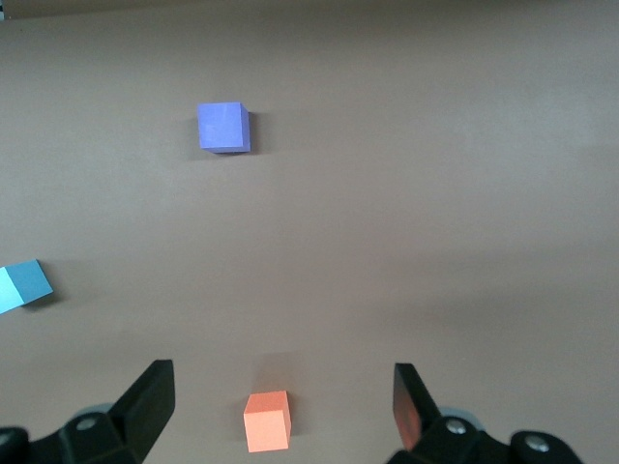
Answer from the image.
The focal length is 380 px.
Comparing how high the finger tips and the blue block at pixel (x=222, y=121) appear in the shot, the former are lower.
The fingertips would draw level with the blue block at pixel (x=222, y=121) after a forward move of 368 mm.
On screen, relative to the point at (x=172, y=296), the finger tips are lower.
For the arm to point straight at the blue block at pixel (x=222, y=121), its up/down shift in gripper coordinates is 171 mm up.
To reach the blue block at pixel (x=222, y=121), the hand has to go left.
